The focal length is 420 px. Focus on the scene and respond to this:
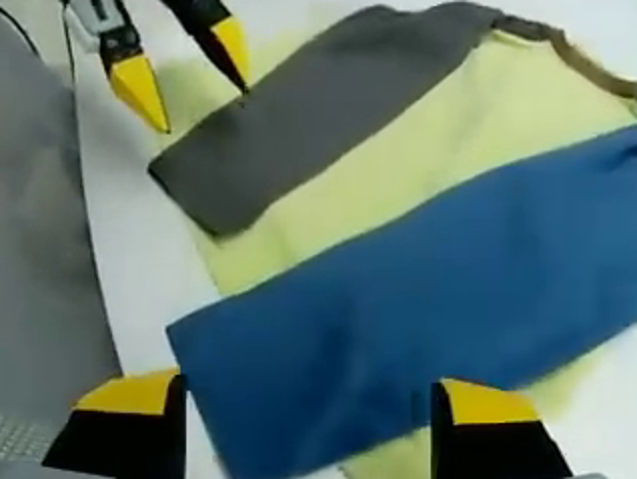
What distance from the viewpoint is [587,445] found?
148 millimetres

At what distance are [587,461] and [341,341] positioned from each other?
13.1 cm

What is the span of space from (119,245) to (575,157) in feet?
0.93

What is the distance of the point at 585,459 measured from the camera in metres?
0.14

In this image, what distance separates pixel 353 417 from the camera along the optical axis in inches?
6.27

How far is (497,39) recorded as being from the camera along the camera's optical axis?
14.12 inches

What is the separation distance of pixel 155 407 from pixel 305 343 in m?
0.10

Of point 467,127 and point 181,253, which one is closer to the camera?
point 181,253

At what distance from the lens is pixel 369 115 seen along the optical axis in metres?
0.29

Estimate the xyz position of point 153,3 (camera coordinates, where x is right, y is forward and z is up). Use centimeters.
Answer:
(-21.6, 45.9, 30.4)

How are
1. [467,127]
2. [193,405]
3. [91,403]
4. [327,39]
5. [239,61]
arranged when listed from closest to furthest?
[91,403], [193,405], [239,61], [467,127], [327,39]

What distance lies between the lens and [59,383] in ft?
0.51

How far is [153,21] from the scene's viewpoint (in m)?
0.42

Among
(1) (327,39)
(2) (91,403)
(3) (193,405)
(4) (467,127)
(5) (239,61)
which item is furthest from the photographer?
(1) (327,39)

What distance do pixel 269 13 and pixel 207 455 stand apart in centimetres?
42.5

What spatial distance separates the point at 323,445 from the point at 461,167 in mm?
173

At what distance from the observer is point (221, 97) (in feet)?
0.99

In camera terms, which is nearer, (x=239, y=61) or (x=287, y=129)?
(x=239, y=61)

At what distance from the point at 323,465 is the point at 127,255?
14.8cm

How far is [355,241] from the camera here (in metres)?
0.21

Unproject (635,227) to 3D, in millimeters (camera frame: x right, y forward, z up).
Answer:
(184, 196, 0)

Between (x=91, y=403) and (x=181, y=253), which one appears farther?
(x=181, y=253)

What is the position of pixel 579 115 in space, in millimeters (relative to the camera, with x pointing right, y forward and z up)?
(211, 283, 92)
